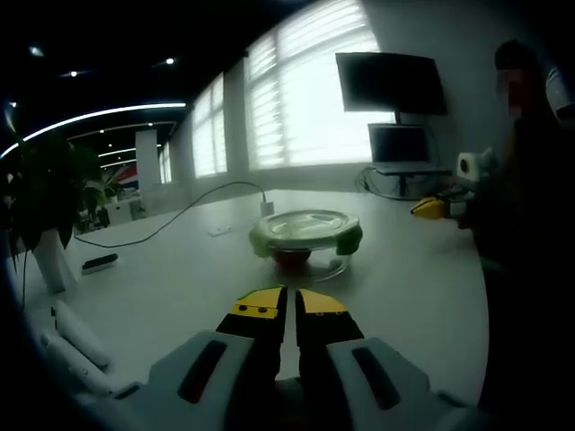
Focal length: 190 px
Prompt: How far are the point at x=319, y=100 and the point at x=136, y=173 from each other? Report lengths in millimeters. Tell me briefly.
Response: Roughly 4817 millimeters.

Prompt: Straight-line distance, the point at x=214, y=235 to the point at x=275, y=304? Report lengths in millimeters. Tell me briefly.
Response: Roughly 467 millimeters.

Prompt: Looking at this photo, what's the depth of the point at x=214, y=235? Report lengths in millimeters. Answer in a sentence.
Response: Its depth is about 500 millimeters.

Prompt: Is the gap between the camera and the point at x=372, y=238 smaller than 260 millimeters? (yes/no)
Response: No

Prompt: Please determine how far apart the point at x=394, y=185 and the point at x=323, y=128 are. Report lengths in millimeters. Answer in a sentence.
Response: They're about 796 millimeters apart.

Prompt: Looking at this photo, would you say the point at x=319, y=100 is nearer to the camera than the point at x=136, y=173? (yes/no)
Response: Yes

Prompt: what is distance of the point at x=323, y=128 to the camera
Report lengths in millimeters. Answer in a sentence.
Response: It's roughly 1513 millimeters from the lens.

